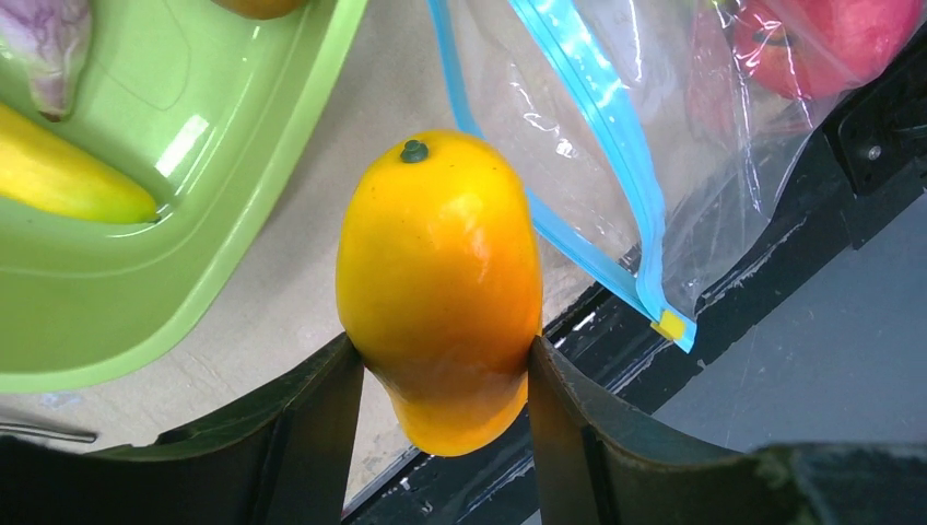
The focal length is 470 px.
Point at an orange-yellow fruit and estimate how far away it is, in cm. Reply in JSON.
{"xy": [437, 275], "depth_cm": 11.5}
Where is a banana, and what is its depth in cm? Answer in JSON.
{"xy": [67, 181], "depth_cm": 18.6}
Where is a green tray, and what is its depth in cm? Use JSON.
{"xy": [164, 295], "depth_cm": 19.1}
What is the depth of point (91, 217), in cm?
19.5
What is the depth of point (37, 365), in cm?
16.4
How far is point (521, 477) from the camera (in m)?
0.349
